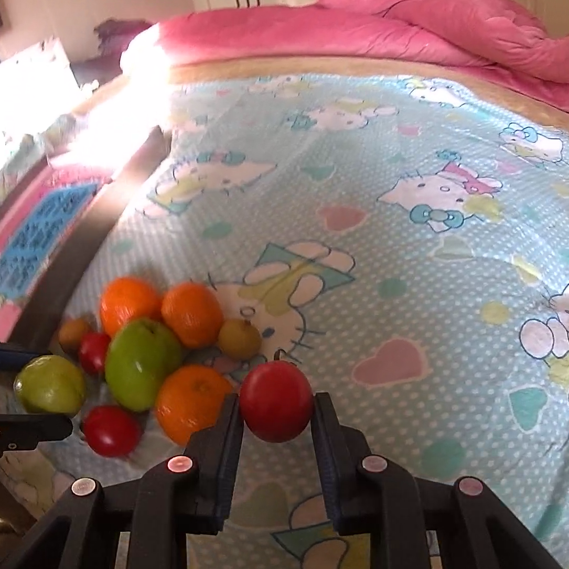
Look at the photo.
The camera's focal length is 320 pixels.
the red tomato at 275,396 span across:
2.5 cm.
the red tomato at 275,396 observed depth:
10.5 cm.
